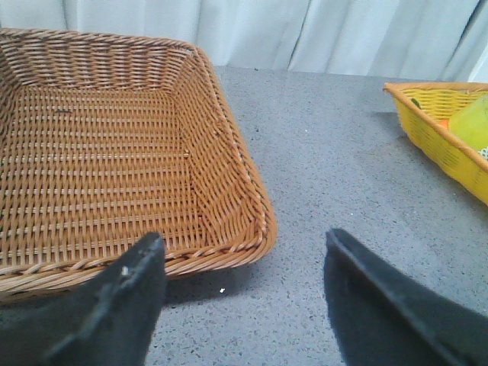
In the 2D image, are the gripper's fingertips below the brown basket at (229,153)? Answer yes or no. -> Yes.
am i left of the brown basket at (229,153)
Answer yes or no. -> no
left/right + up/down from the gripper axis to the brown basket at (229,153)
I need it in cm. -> You'd move 1.0 cm to the left and 3.1 cm down.
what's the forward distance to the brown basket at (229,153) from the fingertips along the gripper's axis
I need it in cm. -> 21.3 cm along the approach axis.
